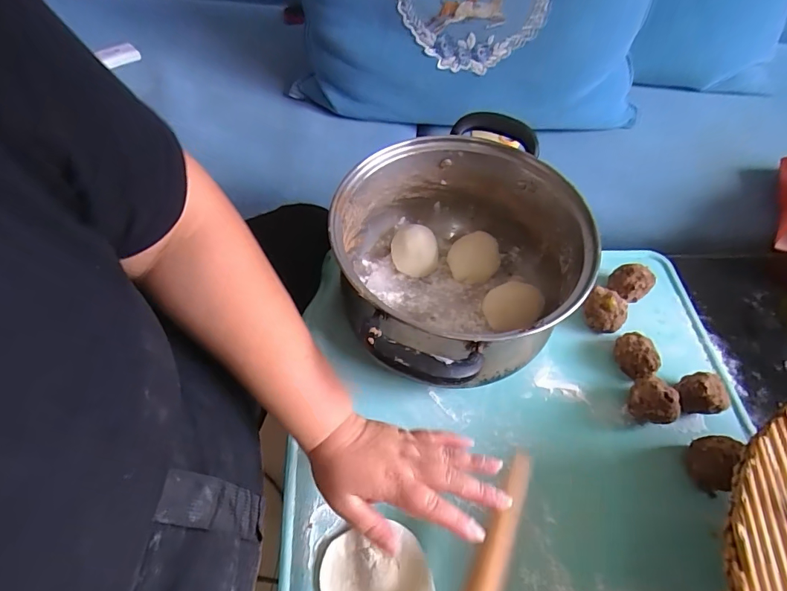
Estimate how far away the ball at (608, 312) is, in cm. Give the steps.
Endpoints: (601, 286), (601, 333)
Physical size ≈ 5.6 cm
Size in pixels = 333 - 286 = 47 px
Focal length ≈ 440 px
Depth = focal length × physical size / size in pixels = 440 × 5.6 / 47 = 52.4 cm
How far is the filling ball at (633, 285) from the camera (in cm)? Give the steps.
Endpoints: (615, 268), (648, 292)
Physical size ≈ 5.1 cm
Size in pixels = √((648 - 615)² + (292 - 268)²) = 41 px
Depth = focal length × physical size / size in pixels = 440 × 5.1 / 41 = 54.7 cm
